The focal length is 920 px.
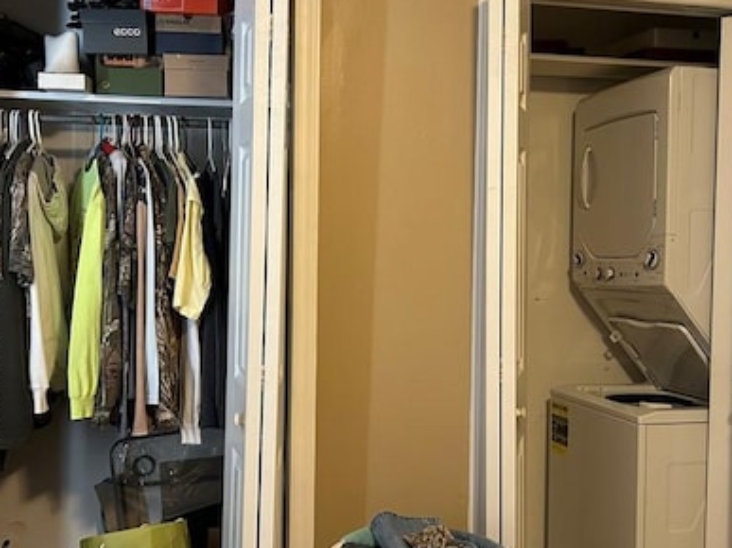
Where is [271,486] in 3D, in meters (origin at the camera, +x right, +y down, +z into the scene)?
(-0.23, 0.51, 2.21)

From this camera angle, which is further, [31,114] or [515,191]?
[31,114]

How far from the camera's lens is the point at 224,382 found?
282cm

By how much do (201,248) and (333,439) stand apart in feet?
2.32

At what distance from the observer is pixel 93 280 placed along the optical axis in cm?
271

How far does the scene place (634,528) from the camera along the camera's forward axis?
9.33ft

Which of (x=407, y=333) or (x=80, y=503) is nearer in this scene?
(x=407, y=333)

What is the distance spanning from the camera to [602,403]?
9.99 ft

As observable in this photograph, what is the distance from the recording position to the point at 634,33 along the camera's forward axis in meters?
3.45

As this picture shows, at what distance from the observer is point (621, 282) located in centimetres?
307

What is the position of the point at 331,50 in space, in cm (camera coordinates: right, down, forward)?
(-9, -59, 243)

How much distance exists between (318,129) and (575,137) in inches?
54.7

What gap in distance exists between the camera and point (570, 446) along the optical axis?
128 inches

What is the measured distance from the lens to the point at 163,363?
275cm

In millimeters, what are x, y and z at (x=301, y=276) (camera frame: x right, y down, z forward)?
(-168, 8, 2397)

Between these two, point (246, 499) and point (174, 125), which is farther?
point (174, 125)

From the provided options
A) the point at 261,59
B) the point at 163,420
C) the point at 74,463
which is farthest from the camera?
the point at 74,463

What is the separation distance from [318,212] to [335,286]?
0.20 meters

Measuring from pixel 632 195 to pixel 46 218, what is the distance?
1855 millimetres

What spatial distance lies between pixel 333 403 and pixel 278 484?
0.26 meters

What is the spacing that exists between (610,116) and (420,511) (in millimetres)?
1540

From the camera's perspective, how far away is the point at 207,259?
2.75 m

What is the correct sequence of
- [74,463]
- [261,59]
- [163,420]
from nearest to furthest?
1. [261,59]
2. [163,420]
3. [74,463]
